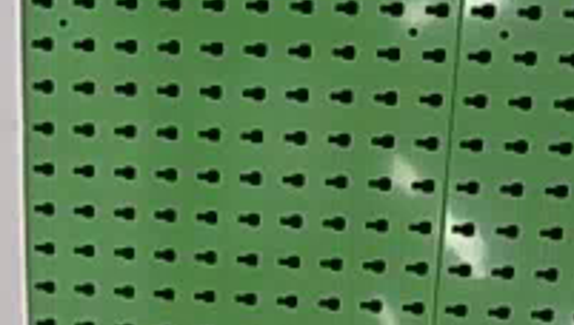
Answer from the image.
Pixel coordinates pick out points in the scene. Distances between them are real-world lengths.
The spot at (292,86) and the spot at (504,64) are 0.235 m apart.
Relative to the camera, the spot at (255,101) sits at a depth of 0.711 m.
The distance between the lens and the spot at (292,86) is 0.711 m.
